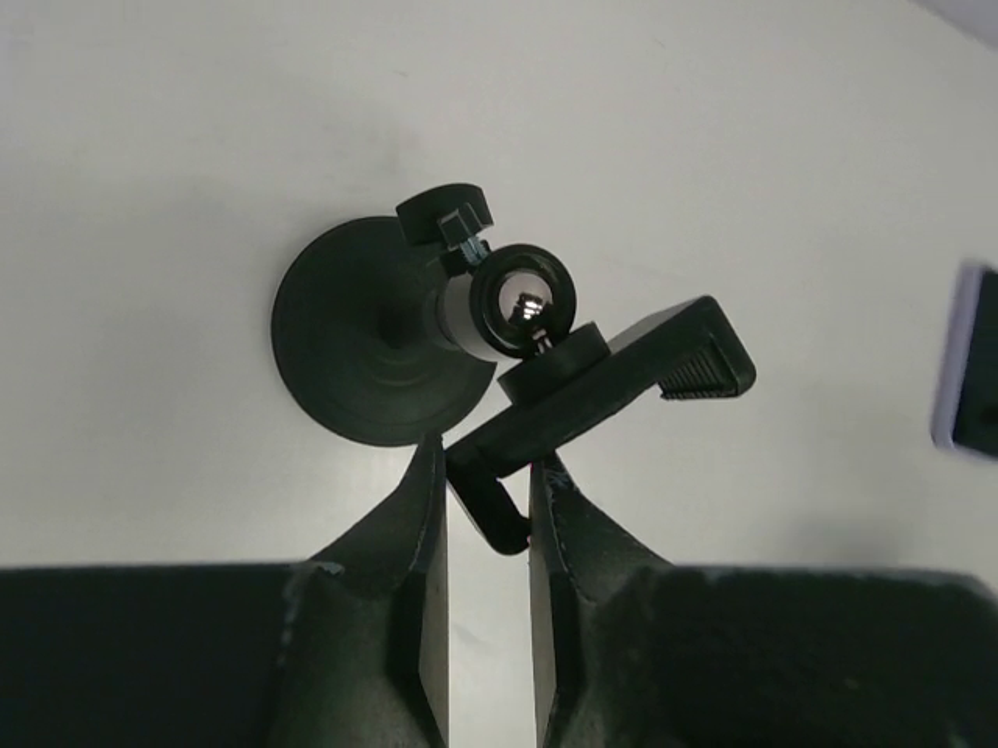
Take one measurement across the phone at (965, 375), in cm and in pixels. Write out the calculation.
True size ≈ 14.7 cm
Edge pixels: (965, 265), (965, 451)
Size in pixels = 451 - 265 = 186 px
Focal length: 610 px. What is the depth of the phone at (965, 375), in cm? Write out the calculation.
Depth = focal length × true size / size in pixels = 610 × 14.7 / 186 = 48.2 cm
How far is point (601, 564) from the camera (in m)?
0.076
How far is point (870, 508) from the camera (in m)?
0.444
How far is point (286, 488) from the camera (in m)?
0.290
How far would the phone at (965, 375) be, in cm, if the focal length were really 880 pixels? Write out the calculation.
Depth = focal length × true size / size in pixels = 880 × 14.7 / 186 = 69.5 cm
